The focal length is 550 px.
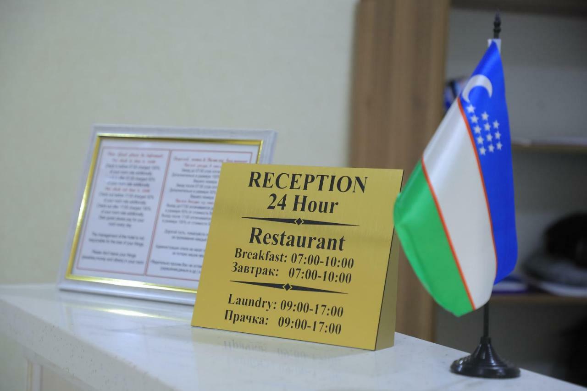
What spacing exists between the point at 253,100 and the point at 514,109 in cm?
117

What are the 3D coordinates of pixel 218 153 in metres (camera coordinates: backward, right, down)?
(-1.08, -0.15, -0.08)

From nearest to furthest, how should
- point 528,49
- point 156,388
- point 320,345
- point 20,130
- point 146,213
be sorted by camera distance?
1. point 156,388
2. point 320,345
3. point 146,213
4. point 20,130
5. point 528,49

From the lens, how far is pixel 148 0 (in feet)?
7.04

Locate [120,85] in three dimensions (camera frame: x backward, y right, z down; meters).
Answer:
(-2.12, -0.67, -0.42)

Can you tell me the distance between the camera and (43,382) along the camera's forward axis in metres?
1.04

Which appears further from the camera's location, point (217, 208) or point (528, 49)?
point (528, 49)

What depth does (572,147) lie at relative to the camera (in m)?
2.11

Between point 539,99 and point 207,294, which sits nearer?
point 207,294

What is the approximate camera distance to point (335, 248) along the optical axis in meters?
0.78

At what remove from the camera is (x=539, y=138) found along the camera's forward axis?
2424mm

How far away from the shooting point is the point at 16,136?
80.4 inches

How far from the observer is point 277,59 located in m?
2.25

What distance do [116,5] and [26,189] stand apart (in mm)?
781

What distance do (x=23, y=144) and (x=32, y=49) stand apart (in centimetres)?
36

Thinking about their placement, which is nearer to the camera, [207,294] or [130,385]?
[130,385]

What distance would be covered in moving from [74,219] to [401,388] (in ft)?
2.67

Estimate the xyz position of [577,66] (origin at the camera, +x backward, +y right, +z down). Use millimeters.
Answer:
(-2477, 1283, -582)

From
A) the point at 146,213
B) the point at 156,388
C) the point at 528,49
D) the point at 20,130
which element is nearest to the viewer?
the point at 156,388

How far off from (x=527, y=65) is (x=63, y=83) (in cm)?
196

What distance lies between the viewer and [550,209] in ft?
8.02

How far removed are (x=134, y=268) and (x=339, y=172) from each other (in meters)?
0.48

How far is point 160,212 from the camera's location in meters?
1.08
